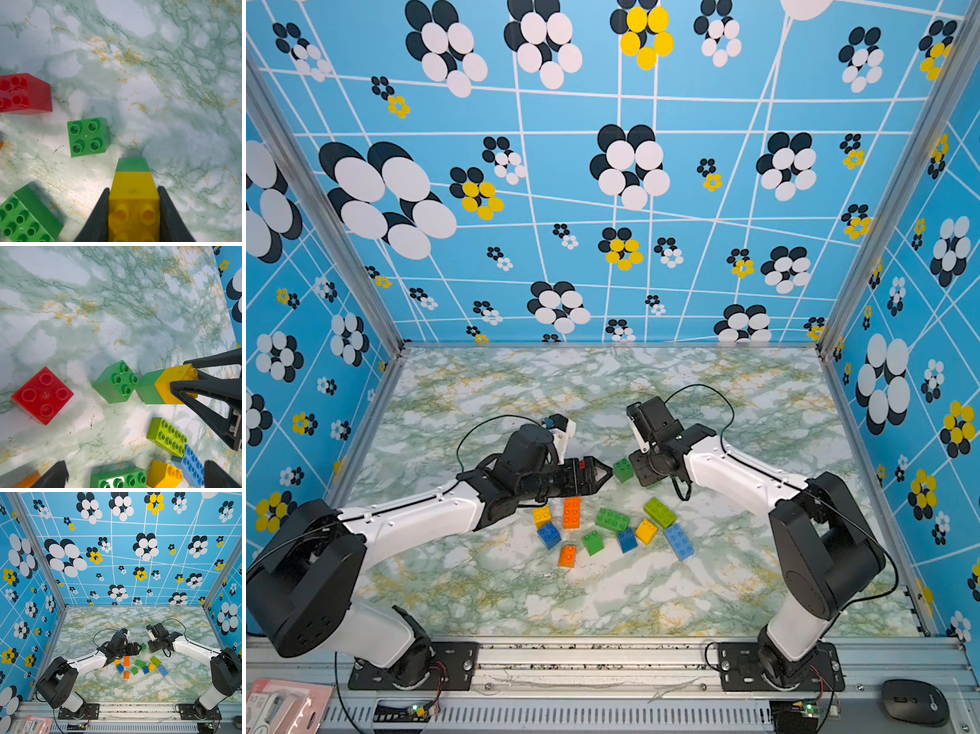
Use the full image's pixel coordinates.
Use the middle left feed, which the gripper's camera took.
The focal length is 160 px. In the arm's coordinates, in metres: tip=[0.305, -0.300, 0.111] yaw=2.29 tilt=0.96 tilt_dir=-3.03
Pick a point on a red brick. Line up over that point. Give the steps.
Red brick: pixel (43, 395)
Spot straight below the gripper: (73, 451)
Offset right in the picture ≈ -0.043 m
Offset up in the picture ≈ 0.045 m
Picture right, in the arm's axes = (cos(yaw), sin(yaw)) = (cos(2.29), sin(2.29)) = (-0.659, 0.752)
Picture up, in the arm's axes = (-sin(yaw), cos(yaw)) = (-0.752, -0.659)
Move = offset right * picture right + offset up * picture up = -0.043 * (-0.659, 0.752) + 0.045 * (-0.752, -0.659) = (-0.006, -0.062) m
New position = tip + move = (0.305, -0.300) + (-0.006, -0.062) = (0.299, -0.362) m
Distance to move = sqrt((-0.006)^2 + (-0.062)^2) = 0.062 m
Lined up already (within 0.02 m)? 0.062 >= 0.02, so no
